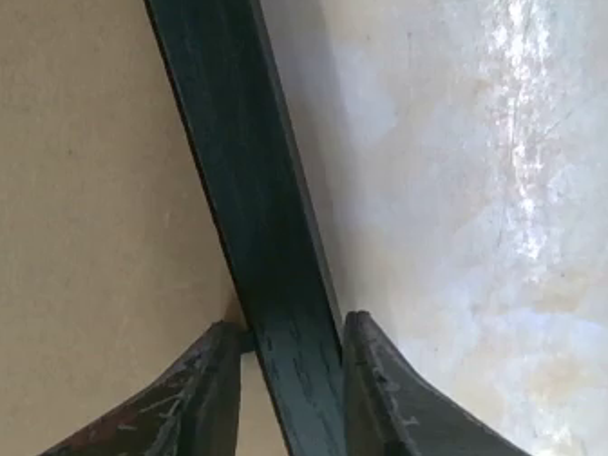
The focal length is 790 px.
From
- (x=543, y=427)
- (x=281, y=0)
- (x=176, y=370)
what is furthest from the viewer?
(x=543, y=427)

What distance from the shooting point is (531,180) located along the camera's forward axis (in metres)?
0.146

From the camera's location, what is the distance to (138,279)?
148 mm

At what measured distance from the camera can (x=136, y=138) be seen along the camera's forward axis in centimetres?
13.6

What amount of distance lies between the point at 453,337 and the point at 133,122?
7.8cm

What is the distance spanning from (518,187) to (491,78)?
0.87 inches

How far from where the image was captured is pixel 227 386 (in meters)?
0.130

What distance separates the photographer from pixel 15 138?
0.137 metres

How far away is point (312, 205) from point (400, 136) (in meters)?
0.021

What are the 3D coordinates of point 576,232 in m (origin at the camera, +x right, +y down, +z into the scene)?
(0.053, 0.001, 0.151)

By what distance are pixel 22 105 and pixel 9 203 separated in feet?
0.063

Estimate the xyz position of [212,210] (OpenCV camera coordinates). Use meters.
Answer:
(-0.017, -0.003, 0.142)

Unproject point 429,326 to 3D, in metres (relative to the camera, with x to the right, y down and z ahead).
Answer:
(0.026, 0.020, 0.161)

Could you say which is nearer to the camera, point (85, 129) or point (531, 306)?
point (85, 129)

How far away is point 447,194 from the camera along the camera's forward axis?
14.8cm

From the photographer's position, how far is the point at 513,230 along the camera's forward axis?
15.1cm

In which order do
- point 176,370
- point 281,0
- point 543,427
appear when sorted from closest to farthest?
point 176,370 < point 281,0 < point 543,427

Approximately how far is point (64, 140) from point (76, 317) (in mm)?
36

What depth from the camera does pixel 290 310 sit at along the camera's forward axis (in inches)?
5.87

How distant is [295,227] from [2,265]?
0.056m

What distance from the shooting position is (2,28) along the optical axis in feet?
0.423

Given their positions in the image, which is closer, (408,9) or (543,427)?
(408,9)
